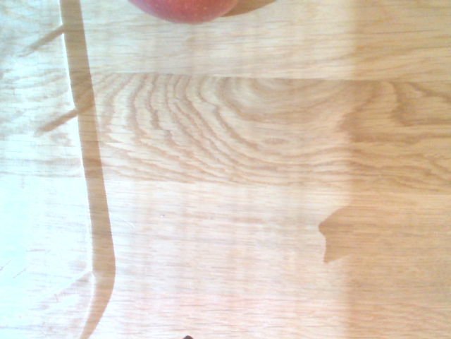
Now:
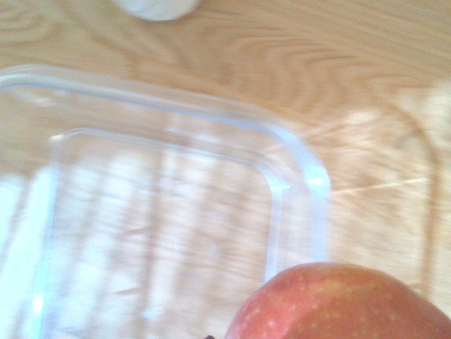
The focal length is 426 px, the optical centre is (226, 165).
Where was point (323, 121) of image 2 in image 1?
out of view
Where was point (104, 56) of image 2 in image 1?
out of view
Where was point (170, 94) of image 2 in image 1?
out of view
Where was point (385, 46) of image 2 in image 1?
out of view
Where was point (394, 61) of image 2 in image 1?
out of view
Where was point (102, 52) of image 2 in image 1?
out of view
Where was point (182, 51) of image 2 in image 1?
out of view
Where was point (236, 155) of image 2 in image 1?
out of view
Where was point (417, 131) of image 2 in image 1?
out of view
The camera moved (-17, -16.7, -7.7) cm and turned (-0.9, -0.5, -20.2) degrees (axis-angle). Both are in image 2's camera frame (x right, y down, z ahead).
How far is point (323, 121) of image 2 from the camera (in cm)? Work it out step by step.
Same point in image 1: out of view, so can't triangulate
Depth ~ 30.7 cm
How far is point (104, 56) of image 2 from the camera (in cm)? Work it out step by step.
Same point in image 1: out of view, so can't triangulate
Depth ~ 29.8 cm
